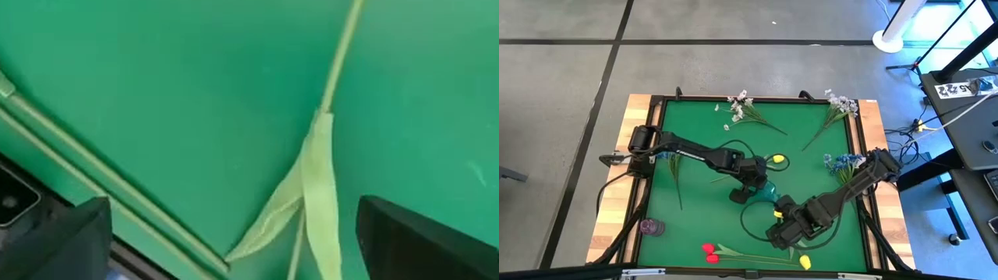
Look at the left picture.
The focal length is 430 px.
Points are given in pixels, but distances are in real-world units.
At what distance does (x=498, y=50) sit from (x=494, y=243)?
0.115 meters

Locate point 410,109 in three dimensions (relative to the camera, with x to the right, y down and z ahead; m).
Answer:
(0.090, -0.017, 0.255)

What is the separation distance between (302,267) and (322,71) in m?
0.129

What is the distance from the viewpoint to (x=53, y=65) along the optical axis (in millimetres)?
265

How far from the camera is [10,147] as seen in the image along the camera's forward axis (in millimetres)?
284

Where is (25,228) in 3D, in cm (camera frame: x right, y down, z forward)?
(-14.6, 5.8, 26.4)

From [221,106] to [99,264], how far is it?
183 mm

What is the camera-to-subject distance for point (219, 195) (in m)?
0.280

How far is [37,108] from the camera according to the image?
0.275 metres

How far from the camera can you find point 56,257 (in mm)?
66

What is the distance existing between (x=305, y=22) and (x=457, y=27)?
79 mm

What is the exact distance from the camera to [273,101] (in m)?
0.260

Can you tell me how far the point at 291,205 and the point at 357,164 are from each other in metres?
0.047

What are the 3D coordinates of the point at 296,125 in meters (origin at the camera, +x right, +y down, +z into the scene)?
(0.028, -0.009, 0.262)

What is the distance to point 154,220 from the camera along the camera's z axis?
28.9 centimetres

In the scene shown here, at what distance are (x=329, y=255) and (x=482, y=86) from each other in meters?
0.128

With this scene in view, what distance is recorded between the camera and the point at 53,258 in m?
0.065

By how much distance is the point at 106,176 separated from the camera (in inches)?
11.15
